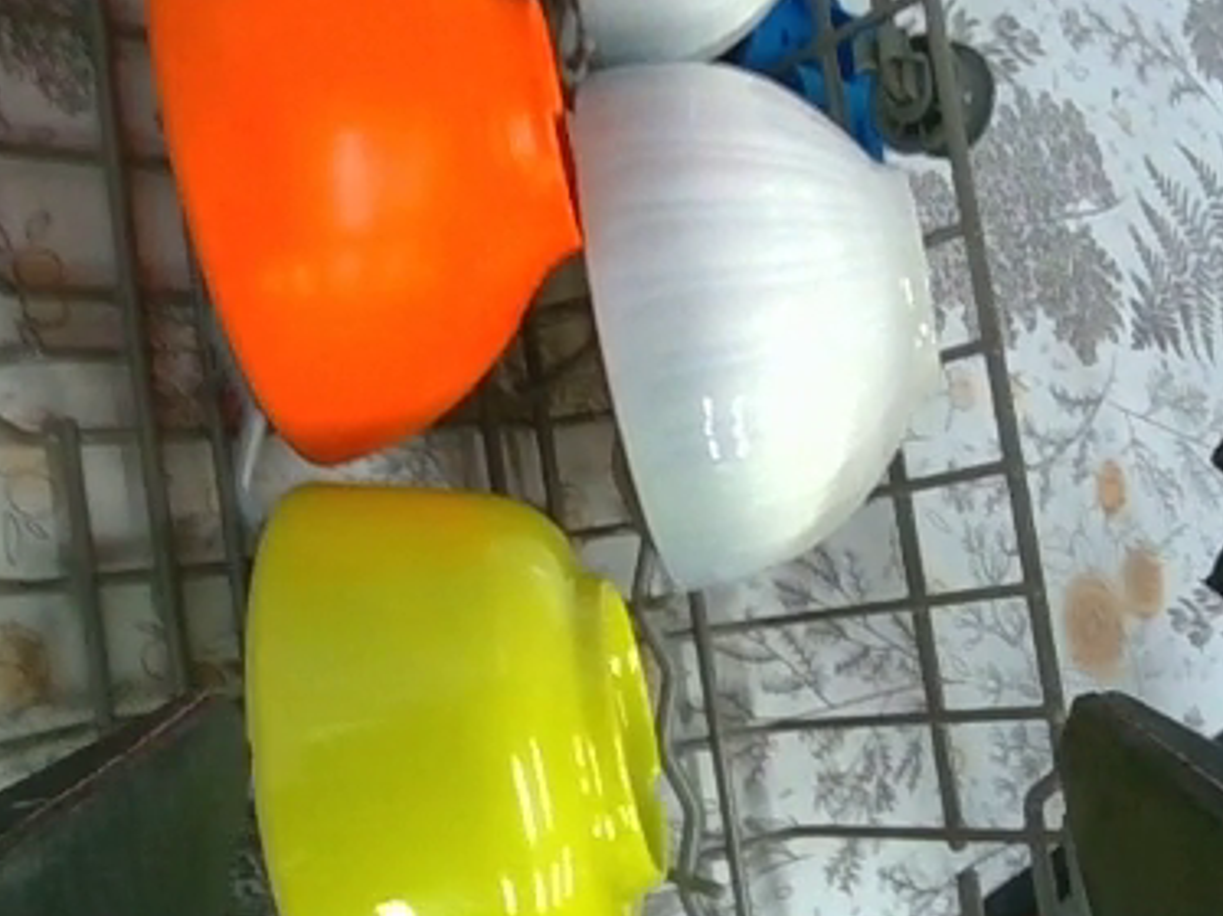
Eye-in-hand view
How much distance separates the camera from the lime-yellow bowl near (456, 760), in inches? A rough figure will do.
about 9 inches

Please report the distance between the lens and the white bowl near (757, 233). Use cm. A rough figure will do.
about 27 centimeters

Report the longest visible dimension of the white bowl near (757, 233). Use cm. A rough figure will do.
about 10 centimeters

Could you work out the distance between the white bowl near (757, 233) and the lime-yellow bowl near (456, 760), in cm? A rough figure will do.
about 12 centimeters

